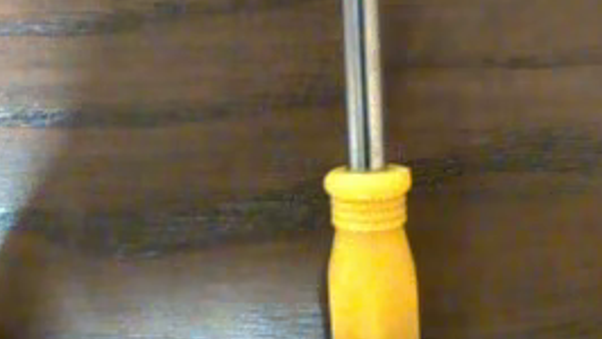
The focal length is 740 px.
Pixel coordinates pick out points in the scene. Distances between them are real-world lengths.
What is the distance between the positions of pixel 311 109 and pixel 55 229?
3.8cm

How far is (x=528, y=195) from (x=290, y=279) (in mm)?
34

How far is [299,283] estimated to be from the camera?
0.330 ft

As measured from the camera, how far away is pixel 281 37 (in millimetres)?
94

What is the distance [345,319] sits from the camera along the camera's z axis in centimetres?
9.0

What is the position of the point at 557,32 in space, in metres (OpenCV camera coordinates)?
(0.034, -0.018, 0.093)

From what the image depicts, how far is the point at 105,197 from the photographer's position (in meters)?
0.099

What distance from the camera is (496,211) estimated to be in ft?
0.321

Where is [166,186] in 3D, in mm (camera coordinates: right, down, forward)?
(-18, 2, 99)

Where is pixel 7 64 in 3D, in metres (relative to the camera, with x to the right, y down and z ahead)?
(-0.038, -0.014, 0.096)

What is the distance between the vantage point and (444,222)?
0.098 m

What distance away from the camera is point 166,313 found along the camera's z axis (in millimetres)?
102

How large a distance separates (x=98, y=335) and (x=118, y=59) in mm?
37

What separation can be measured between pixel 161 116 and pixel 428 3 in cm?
3.8

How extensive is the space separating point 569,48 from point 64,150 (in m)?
0.068

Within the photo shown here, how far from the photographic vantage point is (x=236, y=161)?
98mm

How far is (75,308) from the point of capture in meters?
0.102
